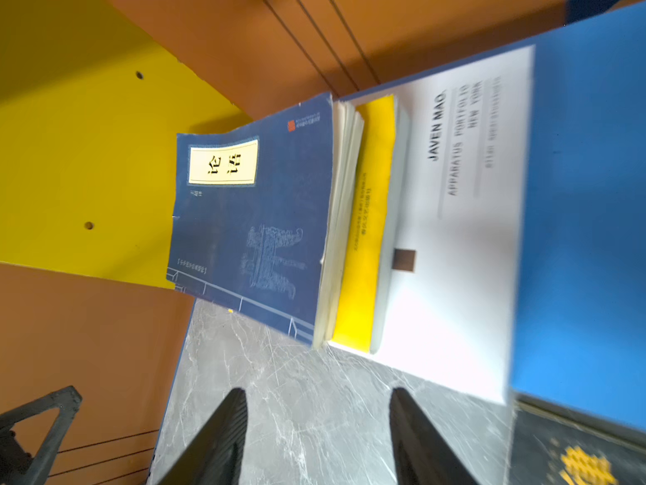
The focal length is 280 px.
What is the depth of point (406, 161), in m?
0.18
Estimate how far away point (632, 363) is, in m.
0.12
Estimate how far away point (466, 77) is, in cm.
16.7
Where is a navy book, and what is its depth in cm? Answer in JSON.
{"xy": [255, 174], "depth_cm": 20.4}
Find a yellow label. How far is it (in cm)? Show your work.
Position in the image: (219, 165)
Endpoints: (223, 147), (223, 184)
Size in the image = 184 − 147 = 37 px
True size ≈ 3.1 cm
Depth = focal length × true size / size in the image = 280 × 3.1 / 37 = 23.5 cm
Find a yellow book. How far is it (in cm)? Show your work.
Position in the image: (357, 304)
Endpoints: (357, 349), (384, 97)
Size in the image = √((384 − 357)² + (349 − 97)²) = 253 px
True size ≈ 14.2 cm
Depth = focal length × true size / size in the image = 280 × 14.2 / 253 = 15.7 cm
